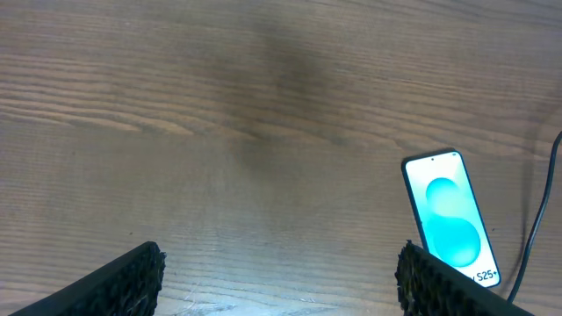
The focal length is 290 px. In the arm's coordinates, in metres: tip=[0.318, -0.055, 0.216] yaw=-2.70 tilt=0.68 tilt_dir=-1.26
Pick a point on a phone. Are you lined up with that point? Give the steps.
Phone: at (451, 228)
Where the gripper would land if lowered straight down: (261, 233)
Error right in the picture ≈ 0.215 m
Error up in the picture ≈ 0.006 m
Picture right, in the arm's axes = (cos(yaw), sin(yaw)) = (cos(-2.70), sin(-2.70)) = (-0.904, -0.427)
Picture up, in the arm's axes = (-sin(yaw), cos(yaw)) = (0.427, -0.904)
Move = error right × picture right + error up × picture up = 0.215 × (-0.904, -0.427) + 0.006 × (0.427, -0.904) = (-0.192, -0.097) m
Target = tip + move = (0.318, -0.055) + (-0.192, -0.097) = (0.126, -0.152) m
Distance to move = √((-0.192)² + (-0.097)²) = 0.215 m
Lined up (within 0.02 m)? 0.215 ≥ 0.02, so no
